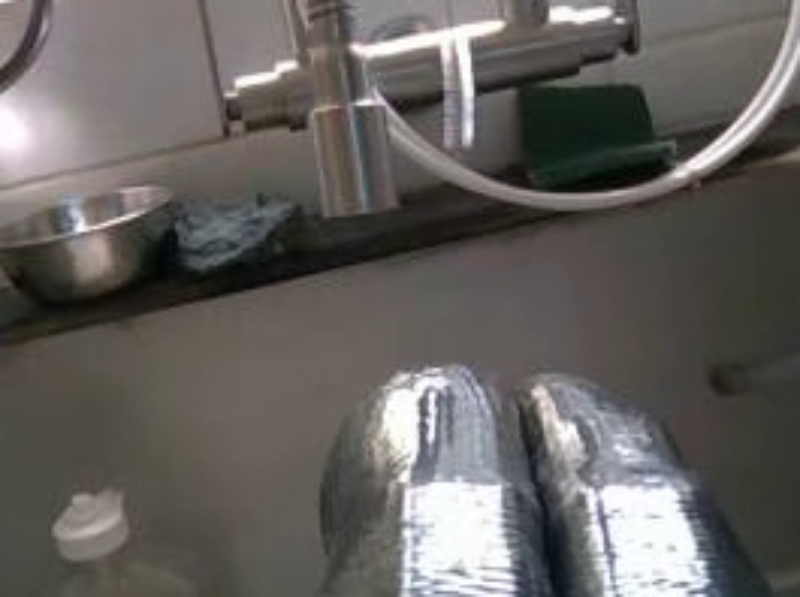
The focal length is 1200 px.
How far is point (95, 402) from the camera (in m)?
0.541
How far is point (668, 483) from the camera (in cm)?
7.5
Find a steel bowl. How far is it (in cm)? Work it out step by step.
Pixel: (80, 248)
Edge pixels: (4, 267), (174, 225)
Apparent size = √((174 − 4)² + (267 − 225)²) = 175 px
Actual size ≈ 7.5 cm
Depth = focal length × actual size / apparent size = 1200 × 7.5 / 175 = 51.4 cm
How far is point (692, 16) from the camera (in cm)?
58.2
